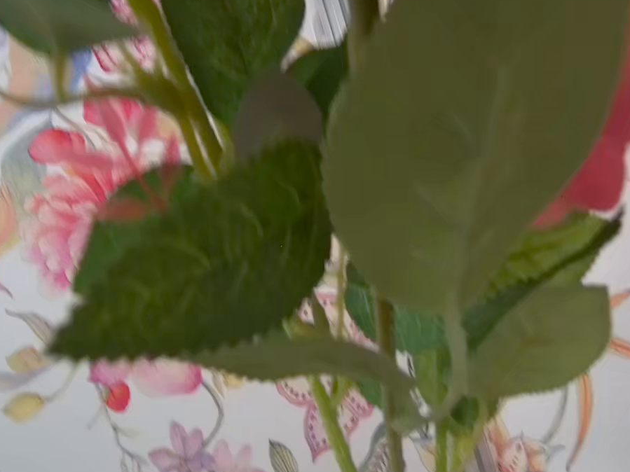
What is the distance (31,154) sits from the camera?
0.413m

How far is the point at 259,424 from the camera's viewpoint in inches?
17.04

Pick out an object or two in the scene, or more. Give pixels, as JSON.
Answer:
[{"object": "stems", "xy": [395, 425]}]

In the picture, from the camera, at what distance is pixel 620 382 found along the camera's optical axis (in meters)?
0.355

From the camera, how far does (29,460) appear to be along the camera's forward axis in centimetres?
37.3

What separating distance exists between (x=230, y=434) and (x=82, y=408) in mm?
117

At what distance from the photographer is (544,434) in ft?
1.412

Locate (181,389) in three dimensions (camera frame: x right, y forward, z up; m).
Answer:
(-0.111, 0.416, -0.123)

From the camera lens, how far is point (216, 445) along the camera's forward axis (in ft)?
1.366

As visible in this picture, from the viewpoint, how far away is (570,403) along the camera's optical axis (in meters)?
0.399

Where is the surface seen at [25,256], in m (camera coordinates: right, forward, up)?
(-0.222, 0.397, -0.016)

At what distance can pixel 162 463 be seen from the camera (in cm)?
40.0

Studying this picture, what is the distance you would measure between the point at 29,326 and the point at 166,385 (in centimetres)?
11.0
